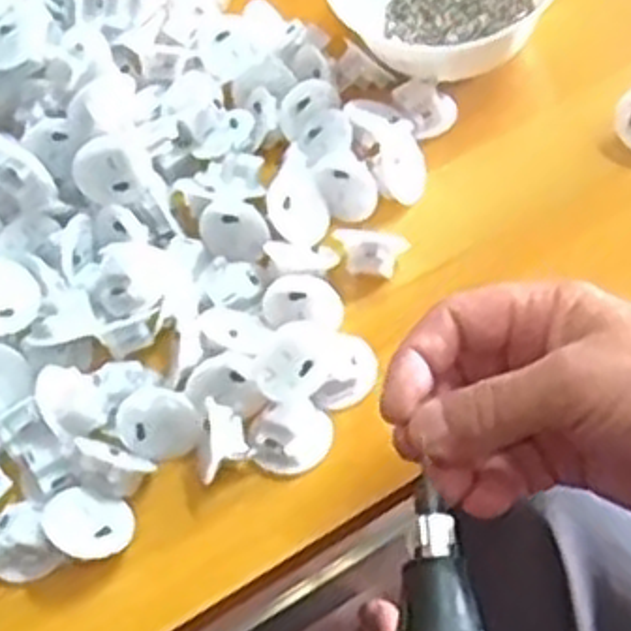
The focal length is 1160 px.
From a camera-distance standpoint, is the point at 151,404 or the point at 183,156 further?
the point at 183,156

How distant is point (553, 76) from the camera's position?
59.7 cm

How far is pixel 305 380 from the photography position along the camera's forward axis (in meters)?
0.46

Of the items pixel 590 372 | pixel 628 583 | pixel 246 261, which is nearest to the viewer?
pixel 590 372

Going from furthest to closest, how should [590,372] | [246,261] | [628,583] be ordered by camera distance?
1. [246,261]
2. [628,583]
3. [590,372]

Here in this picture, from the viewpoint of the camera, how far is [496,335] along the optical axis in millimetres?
412

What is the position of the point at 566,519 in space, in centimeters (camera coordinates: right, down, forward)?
(10.2, 8.3, 47.2)

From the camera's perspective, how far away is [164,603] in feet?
1.50

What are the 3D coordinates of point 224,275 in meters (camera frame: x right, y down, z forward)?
(-0.039, -0.018, 0.514)

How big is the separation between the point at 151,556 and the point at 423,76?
0.833ft

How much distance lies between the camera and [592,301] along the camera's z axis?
0.41 metres

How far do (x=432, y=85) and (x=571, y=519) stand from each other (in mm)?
216

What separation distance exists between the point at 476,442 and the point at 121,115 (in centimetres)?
23.5

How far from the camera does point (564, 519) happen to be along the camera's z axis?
473mm

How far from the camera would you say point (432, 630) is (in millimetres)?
360

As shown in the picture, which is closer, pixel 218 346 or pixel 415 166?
pixel 218 346

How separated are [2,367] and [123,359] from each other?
4.8cm

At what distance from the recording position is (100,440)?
482 millimetres

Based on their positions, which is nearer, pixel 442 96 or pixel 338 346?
pixel 338 346

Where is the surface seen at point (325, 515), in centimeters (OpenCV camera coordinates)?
(0.5, 7.7, 46.3)

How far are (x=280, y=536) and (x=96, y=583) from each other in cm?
7.1

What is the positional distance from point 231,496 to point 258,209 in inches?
5.01

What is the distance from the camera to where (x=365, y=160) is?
1.769ft
